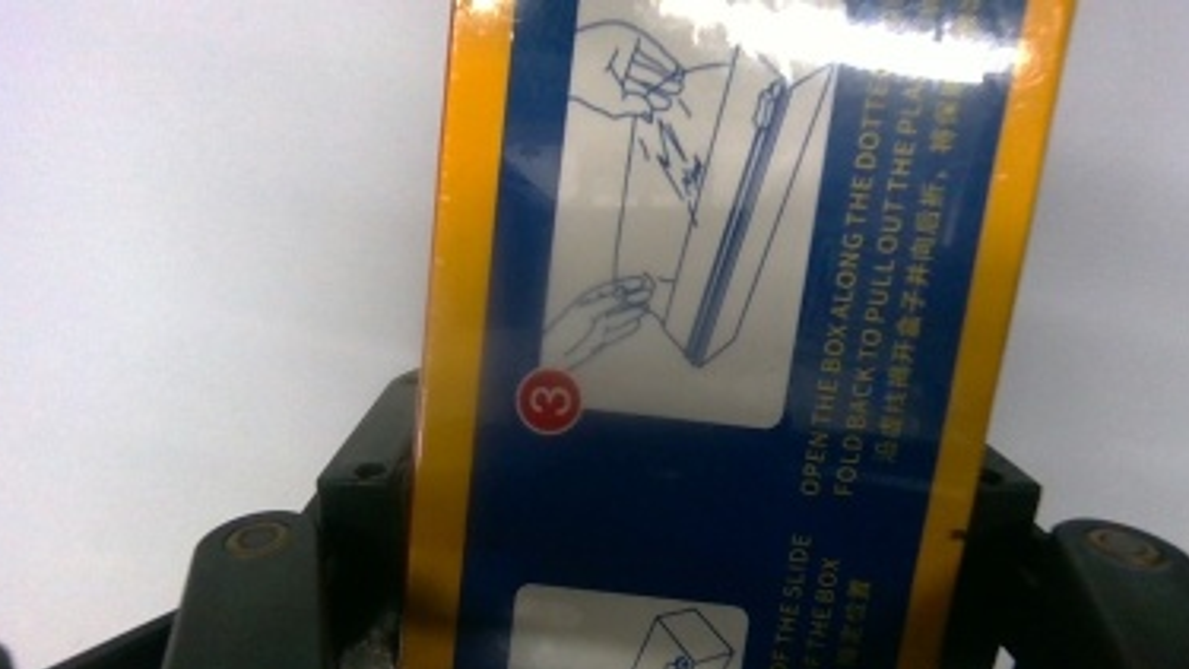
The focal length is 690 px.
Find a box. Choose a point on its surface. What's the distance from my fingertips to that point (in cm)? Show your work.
Where the fingertips would meet: pixel (627, 420), depth ≈ 11.2 cm
Box: pixel (740, 175), depth ≈ 6.3 cm
Ahead = object depth - fingertip depth = 6.3 - 11.2 = -4.9 cm
Right of the fingertips ≈ 0.7 cm
Down from the fingertips ≈ -2.5 cm
Distance = √(ahead² + right² + down²) = √((-4.9)² + 0.7² + (-2.5)²) = 5.5 cm
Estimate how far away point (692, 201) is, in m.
0.064
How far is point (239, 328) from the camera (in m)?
0.129
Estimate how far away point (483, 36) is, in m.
0.063
